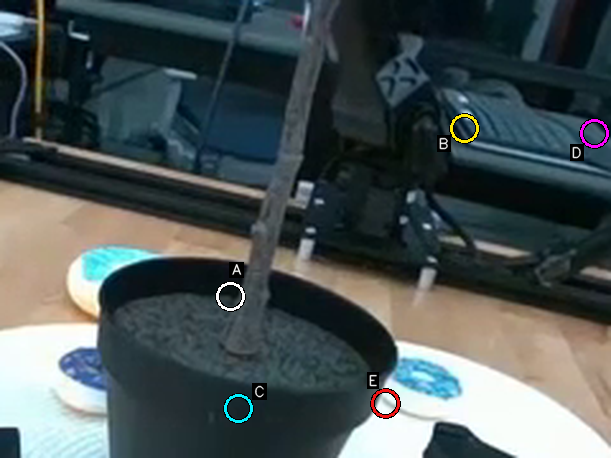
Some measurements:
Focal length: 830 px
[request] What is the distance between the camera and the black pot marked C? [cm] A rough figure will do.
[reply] 29cm
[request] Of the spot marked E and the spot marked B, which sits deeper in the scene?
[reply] the spot marked B
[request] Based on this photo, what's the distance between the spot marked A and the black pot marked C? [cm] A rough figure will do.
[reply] 11cm
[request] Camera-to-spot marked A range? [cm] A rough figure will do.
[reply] 39cm
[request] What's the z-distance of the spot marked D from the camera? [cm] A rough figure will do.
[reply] 124cm
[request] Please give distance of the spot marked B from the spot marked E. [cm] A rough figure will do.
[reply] 58cm
